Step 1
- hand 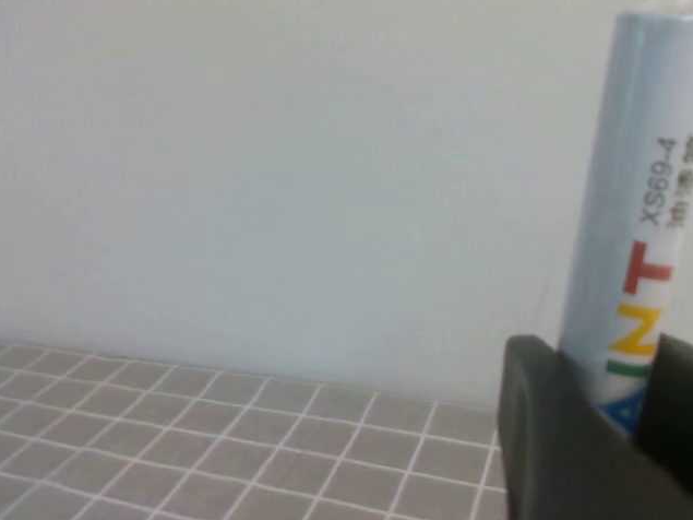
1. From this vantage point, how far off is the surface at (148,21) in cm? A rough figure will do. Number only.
52
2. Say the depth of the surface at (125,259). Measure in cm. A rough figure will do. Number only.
62
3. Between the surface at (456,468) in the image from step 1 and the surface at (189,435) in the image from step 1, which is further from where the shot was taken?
surface at (189,435) in the image from step 1
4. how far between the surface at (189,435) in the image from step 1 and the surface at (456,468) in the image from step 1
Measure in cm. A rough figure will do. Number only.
22
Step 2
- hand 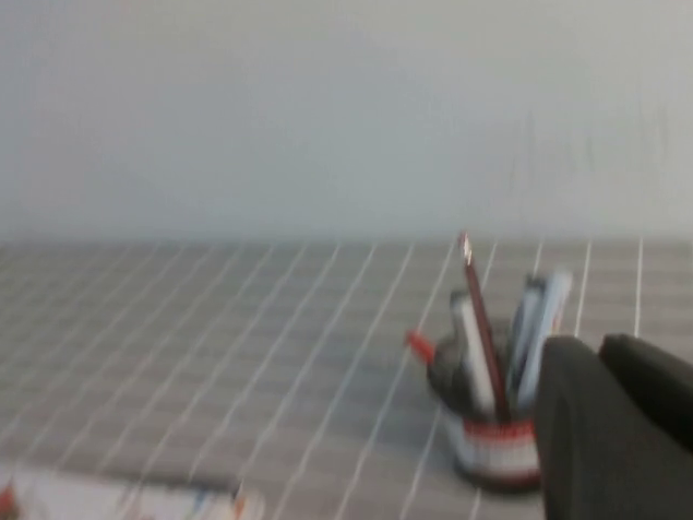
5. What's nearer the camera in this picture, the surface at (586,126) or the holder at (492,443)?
holder at (492,443)
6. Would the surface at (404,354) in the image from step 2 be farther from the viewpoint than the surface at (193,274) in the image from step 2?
no
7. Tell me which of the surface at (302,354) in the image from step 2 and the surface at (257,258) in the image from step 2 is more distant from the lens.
surface at (257,258) in the image from step 2
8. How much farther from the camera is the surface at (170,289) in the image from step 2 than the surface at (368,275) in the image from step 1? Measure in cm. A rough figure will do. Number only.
34
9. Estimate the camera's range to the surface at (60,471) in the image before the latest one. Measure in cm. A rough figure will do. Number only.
51
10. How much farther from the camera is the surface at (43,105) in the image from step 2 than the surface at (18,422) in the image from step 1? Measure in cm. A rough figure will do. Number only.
33
